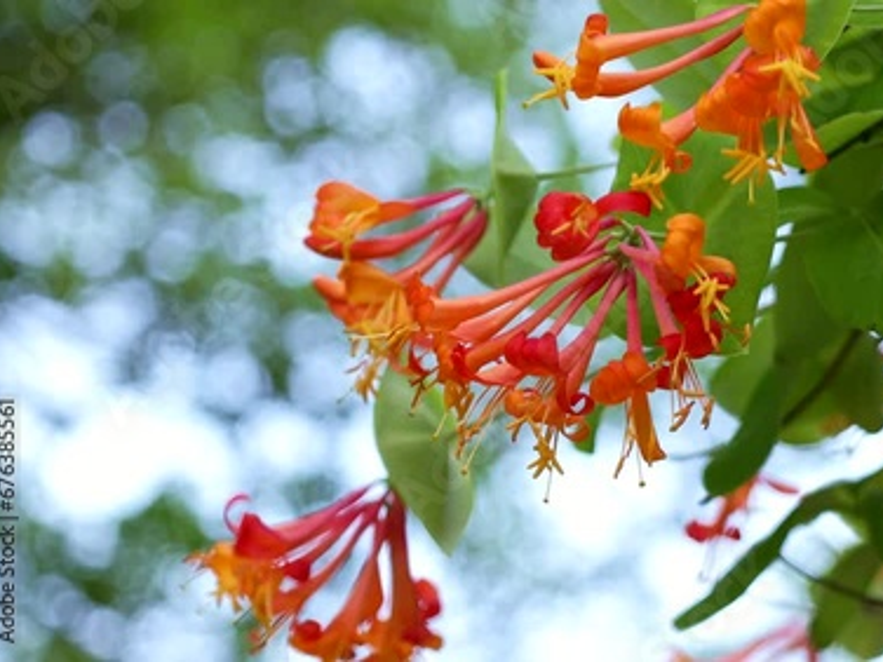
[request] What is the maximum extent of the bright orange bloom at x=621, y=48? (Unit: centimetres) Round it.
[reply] 5 cm
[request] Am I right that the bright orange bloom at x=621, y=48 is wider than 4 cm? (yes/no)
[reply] no
